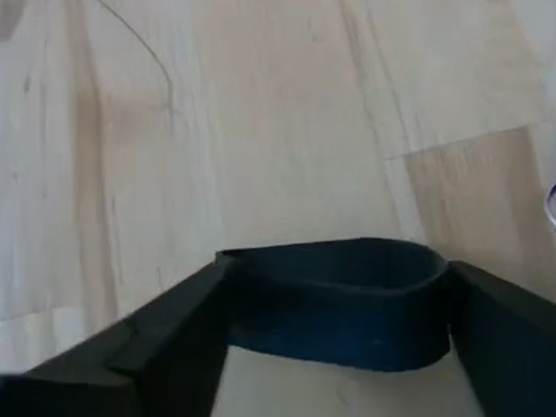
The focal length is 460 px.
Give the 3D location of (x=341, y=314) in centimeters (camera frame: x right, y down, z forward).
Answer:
(1.3, 2.1, 9.2)

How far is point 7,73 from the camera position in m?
0.15

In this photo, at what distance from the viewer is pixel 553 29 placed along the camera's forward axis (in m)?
0.11

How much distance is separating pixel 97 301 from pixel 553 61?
0.445ft

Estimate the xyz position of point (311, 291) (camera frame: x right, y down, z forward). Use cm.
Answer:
(0.7, 1.7, 9.3)

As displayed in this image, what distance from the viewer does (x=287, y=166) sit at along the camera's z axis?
0.405 ft

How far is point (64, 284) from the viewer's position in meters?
0.13

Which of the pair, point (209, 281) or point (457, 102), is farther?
point (457, 102)

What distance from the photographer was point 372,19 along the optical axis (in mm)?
127

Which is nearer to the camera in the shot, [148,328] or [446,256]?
[148,328]

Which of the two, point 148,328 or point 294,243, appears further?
point 294,243

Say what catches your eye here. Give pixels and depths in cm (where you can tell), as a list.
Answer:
- table [263, 91]: 13.0 cm
- black band [334, 302]

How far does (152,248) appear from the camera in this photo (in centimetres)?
12.8

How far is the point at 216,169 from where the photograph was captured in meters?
0.13

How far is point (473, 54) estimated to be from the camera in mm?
118

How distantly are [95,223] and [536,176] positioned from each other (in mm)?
118

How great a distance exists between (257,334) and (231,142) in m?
0.05

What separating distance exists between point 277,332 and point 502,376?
0.04 meters
